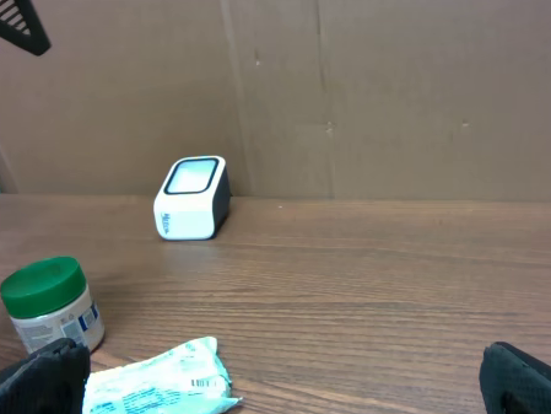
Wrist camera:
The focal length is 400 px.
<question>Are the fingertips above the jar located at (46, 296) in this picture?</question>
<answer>no</answer>
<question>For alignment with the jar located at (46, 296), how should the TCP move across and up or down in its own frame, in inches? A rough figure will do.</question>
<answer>8 in left / 5 in down</answer>
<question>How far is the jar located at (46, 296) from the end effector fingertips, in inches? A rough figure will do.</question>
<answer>13 in</answer>
